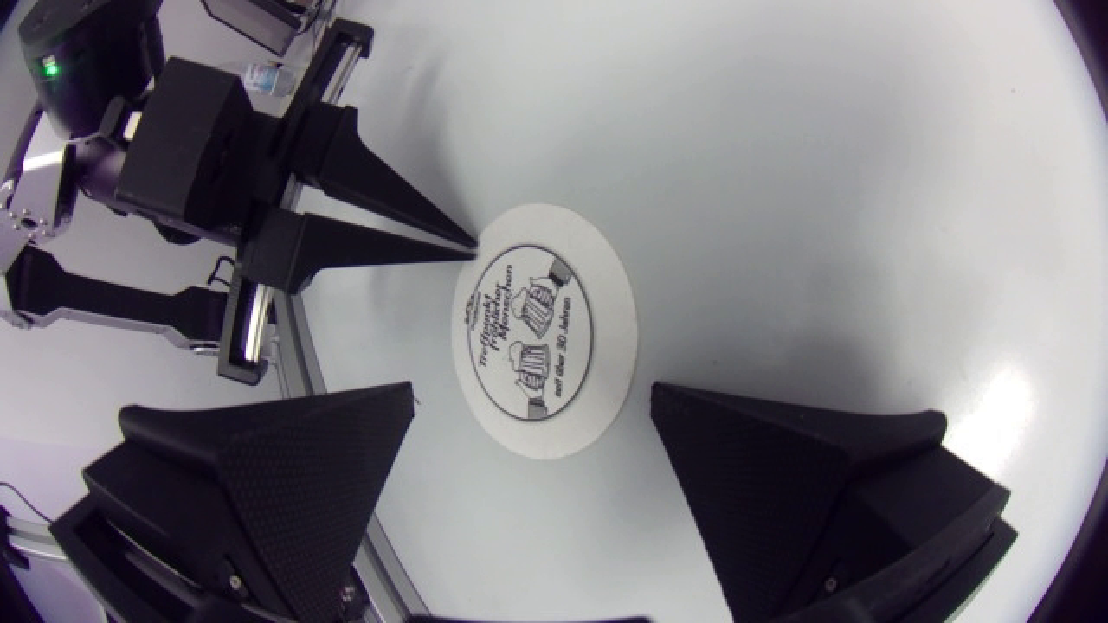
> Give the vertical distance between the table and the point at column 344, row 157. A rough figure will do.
Its height is 7 centimetres.
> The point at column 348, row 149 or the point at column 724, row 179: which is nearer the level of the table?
It's the point at column 724, row 179.
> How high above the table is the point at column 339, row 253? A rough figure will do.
Its height is 6 centimetres.
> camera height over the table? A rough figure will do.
The camera is at 11 centimetres.
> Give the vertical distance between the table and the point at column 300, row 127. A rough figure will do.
Its height is 8 centimetres.
